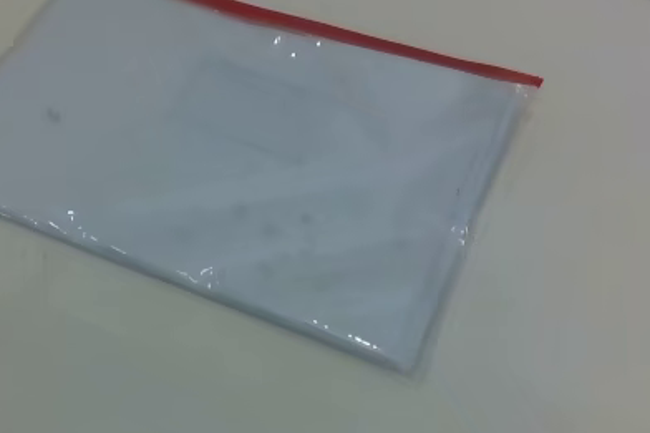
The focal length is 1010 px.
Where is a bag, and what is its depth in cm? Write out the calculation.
Position in the image: (226, 173)
Edge pixels: (11, 48), (474, 227)
Span in the image = sqrt((474 - 11)^2 + (227 - 48)^2) = 496 px
Real span ≈ 31.4 cm
Distance from the camera = focal length * real span / span in the image = 1010 * 31.4 / 496 = 63.9 cm
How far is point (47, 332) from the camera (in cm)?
54.3
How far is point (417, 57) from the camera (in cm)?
67.2
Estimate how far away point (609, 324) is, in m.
0.57
